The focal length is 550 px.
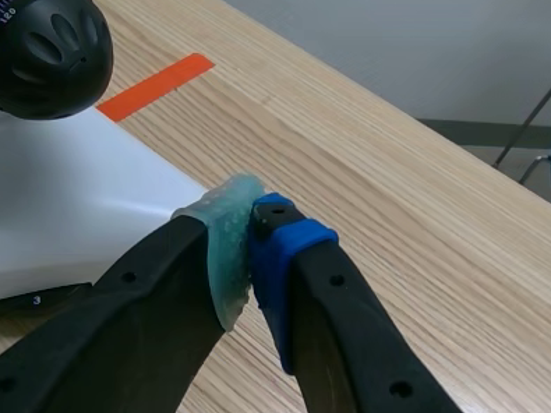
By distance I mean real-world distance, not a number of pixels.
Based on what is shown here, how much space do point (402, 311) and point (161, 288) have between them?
0.738 feet

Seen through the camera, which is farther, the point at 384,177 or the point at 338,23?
the point at 338,23

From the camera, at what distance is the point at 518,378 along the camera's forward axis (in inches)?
10.87

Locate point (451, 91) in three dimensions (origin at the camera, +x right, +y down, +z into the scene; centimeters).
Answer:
(42.7, -27.9, 130.3)

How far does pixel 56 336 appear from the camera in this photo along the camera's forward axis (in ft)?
0.245

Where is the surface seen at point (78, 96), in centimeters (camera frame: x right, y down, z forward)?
(-6.7, -3.8, 19.0)

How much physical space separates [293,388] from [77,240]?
120 mm

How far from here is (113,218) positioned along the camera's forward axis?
24.8cm

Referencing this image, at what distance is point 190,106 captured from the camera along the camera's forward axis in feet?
1.231

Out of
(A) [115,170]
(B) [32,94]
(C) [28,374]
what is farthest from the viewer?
(A) [115,170]

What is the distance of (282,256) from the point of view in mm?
101

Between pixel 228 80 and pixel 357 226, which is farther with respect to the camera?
pixel 228 80

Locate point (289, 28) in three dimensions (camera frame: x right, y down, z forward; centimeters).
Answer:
(3.0, -37.6, 115.1)

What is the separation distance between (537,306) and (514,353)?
1.49 inches

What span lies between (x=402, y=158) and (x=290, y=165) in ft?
0.258

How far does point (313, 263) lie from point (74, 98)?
129mm

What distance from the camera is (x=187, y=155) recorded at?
0.346 metres

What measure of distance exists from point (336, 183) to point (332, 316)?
0.269 m

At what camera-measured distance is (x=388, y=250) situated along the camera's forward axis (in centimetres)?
31.8

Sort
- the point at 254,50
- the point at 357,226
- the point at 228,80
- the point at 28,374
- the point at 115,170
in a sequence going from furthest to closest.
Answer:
1. the point at 254,50
2. the point at 228,80
3. the point at 357,226
4. the point at 115,170
5. the point at 28,374

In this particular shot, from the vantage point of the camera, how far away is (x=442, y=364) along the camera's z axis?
276 millimetres

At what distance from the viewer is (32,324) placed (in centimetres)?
26.3

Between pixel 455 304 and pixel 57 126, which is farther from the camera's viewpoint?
pixel 455 304
